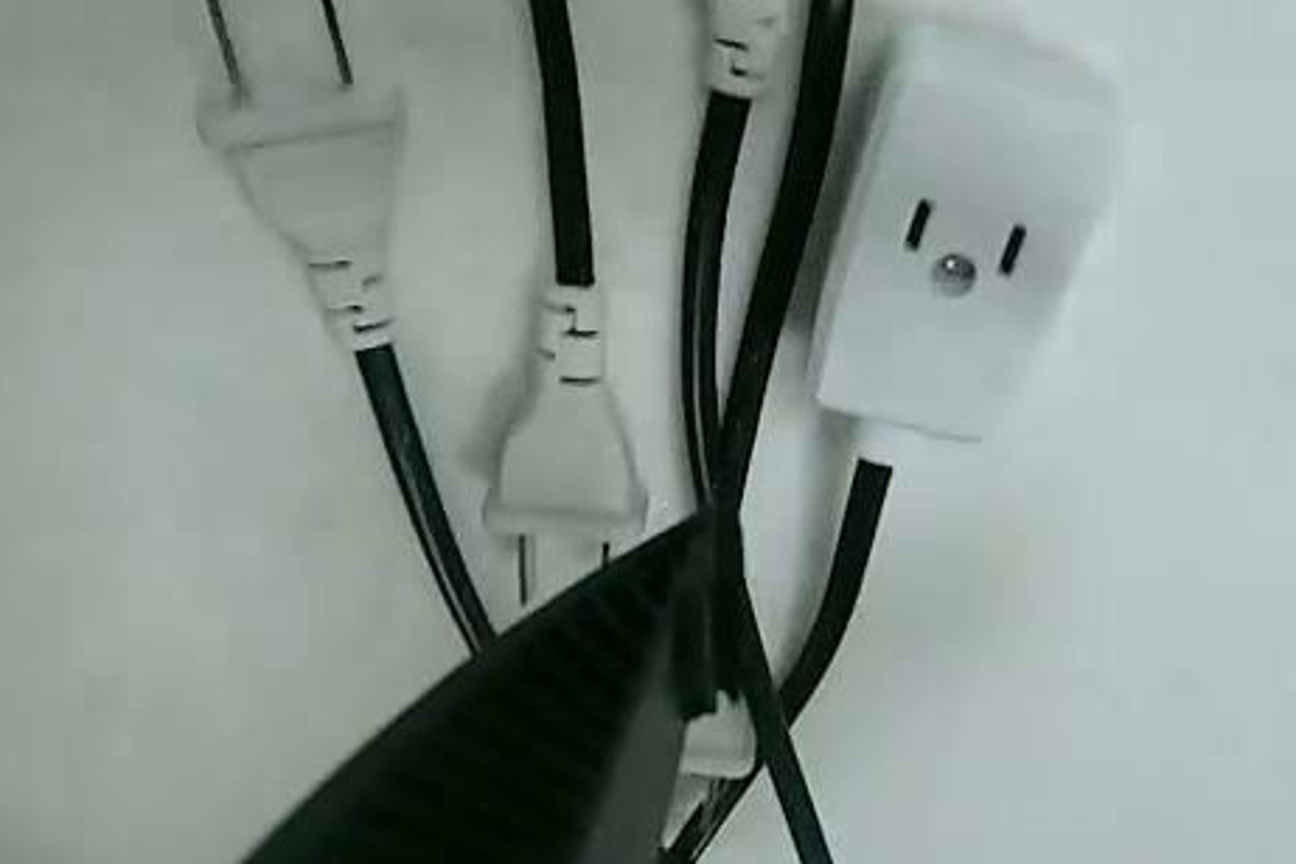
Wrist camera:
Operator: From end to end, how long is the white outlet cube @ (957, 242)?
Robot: about 2.1 inches
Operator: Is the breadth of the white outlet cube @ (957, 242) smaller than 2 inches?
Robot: yep
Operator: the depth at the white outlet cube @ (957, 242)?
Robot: about 6.4 inches
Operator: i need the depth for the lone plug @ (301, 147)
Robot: about 7.1 inches
